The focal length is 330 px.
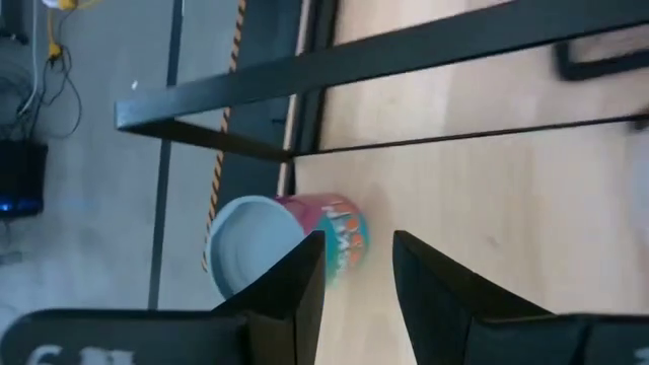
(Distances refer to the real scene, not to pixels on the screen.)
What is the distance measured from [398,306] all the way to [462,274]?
156 millimetres

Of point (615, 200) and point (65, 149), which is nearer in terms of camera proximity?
point (615, 200)

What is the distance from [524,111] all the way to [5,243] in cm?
318.3

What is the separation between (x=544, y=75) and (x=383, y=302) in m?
0.187

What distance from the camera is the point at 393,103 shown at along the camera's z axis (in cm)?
26.3

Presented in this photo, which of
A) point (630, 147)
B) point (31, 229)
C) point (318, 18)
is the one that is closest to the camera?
point (630, 147)

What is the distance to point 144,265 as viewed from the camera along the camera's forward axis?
1594 millimetres

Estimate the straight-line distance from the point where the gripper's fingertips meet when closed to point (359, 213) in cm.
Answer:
11.6

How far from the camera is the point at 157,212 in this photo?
152.2cm

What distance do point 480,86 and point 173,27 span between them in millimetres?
1700

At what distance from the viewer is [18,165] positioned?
1946 mm

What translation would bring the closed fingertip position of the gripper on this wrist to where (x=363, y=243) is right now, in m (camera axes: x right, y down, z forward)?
(0.013, 0.019, 0.105)

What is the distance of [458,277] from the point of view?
0.072m

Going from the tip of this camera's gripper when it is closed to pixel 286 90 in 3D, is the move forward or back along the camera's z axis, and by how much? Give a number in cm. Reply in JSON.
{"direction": "back", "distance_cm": 2.5}

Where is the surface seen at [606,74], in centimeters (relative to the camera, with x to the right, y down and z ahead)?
(17.4, -6.9, 20.2)

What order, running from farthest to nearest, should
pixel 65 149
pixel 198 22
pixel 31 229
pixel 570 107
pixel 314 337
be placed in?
1. pixel 31 229
2. pixel 65 149
3. pixel 198 22
4. pixel 570 107
5. pixel 314 337

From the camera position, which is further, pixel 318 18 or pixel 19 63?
pixel 19 63

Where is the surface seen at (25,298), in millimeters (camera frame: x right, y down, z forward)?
(-2014, 755, 2171)

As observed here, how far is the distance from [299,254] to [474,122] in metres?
0.200

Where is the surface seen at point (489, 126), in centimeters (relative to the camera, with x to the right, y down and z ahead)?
(11.5, -4.2, 23.3)

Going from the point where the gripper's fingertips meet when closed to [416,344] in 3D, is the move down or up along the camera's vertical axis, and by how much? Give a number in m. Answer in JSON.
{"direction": "down", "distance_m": 0.022}

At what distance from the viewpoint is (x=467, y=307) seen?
60 mm

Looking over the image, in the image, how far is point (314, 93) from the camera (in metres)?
0.278

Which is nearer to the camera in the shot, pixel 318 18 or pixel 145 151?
pixel 318 18

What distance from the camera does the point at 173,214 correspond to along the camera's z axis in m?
1.482

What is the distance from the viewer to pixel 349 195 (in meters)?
0.233

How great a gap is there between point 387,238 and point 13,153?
100.43 inches
